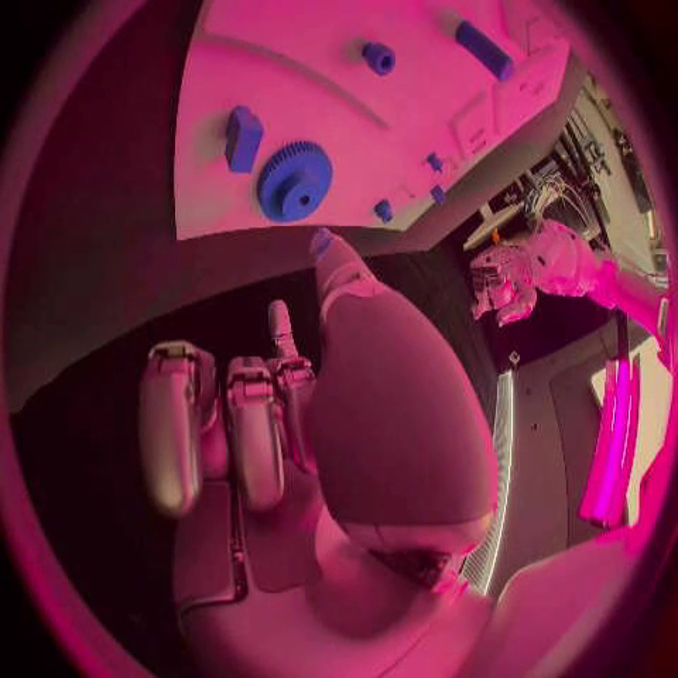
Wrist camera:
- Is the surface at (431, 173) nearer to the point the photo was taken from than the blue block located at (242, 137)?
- no
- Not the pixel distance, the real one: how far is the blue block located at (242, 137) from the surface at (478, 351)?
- 228.3 centimeters
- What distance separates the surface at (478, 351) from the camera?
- 169.9 centimeters
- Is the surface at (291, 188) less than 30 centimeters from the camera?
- yes
